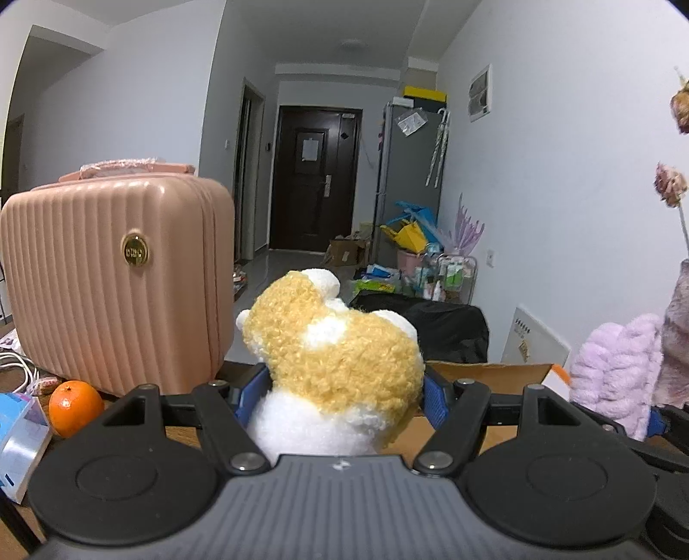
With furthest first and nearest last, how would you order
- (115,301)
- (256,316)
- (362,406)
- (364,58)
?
1. (364,58)
2. (115,301)
3. (256,316)
4. (362,406)

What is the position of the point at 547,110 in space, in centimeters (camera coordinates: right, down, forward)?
(84.9, -74.0, 99.0)

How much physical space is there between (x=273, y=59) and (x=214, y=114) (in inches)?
75.33

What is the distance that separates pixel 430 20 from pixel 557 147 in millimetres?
1977

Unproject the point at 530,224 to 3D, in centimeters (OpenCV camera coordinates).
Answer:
(80.9, -27.7, 120.4)

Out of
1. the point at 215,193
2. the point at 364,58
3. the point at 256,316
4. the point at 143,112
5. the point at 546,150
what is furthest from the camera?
the point at 364,58

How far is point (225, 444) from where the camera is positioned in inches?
2.59

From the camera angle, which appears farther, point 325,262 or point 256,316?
point 325,262

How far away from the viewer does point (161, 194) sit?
8.43 inches

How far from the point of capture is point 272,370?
127 millimetres

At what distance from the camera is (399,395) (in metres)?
0.112

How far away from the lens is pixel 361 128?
160.61 inches

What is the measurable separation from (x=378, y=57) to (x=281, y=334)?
13.646ft

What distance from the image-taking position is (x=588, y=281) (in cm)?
81.1

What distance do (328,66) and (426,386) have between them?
14.880 feet

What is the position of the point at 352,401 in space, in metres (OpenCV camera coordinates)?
(0.003, 0.039, 0.107)

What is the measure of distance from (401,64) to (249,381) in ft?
14.176

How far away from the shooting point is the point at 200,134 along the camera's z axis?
83.06 inches

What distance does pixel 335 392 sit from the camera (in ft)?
0.357

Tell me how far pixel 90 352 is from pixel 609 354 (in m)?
0.439

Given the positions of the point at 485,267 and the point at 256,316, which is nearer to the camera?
the point at 256,316

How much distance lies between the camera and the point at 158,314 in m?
0.239

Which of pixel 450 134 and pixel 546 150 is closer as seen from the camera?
pixel 546 150
